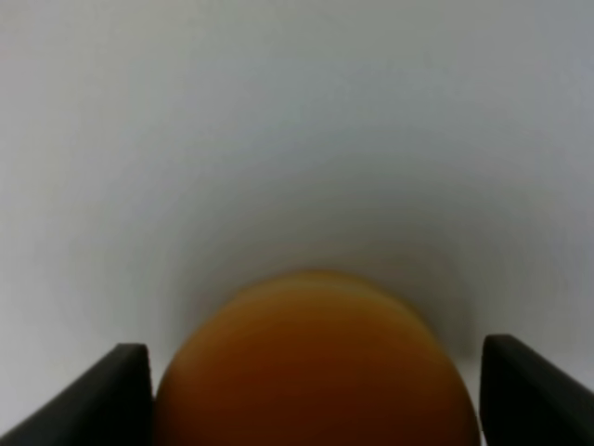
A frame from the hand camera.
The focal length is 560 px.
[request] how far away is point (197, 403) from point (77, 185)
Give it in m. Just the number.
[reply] 0.060
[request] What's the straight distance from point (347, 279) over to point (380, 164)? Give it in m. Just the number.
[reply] 0.027
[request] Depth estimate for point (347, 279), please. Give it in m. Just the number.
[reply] 0.128
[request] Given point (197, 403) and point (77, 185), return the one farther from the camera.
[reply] point (77, 185)
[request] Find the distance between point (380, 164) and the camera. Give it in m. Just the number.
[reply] 0.129
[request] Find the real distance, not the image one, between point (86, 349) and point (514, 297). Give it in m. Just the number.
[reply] 0.107
